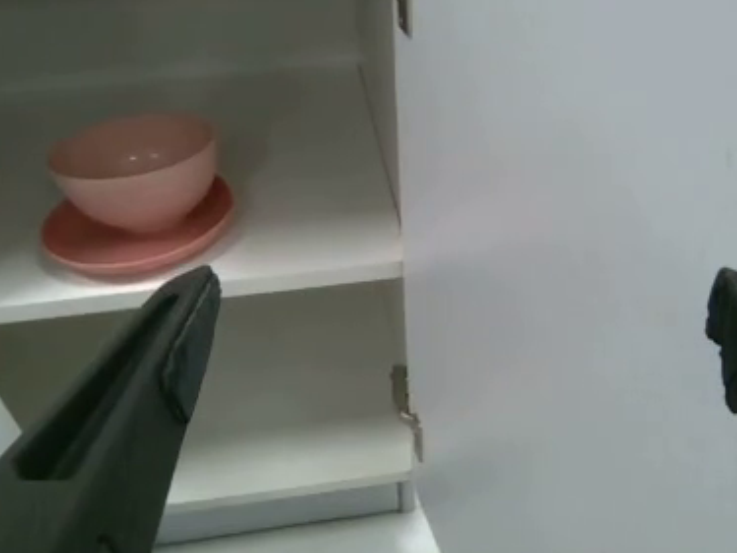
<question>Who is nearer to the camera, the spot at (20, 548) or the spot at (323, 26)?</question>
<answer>The spot at (20, 548)</answer>
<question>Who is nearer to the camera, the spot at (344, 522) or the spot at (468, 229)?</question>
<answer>The spot at (468, 229)</answer>
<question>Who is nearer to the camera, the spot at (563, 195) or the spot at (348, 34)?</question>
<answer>The spot at (563, 195)</answer>
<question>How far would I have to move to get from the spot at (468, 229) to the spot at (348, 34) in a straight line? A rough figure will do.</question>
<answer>59 cm</answer>
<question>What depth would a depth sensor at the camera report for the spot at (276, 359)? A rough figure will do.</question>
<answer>82 cm</answer>
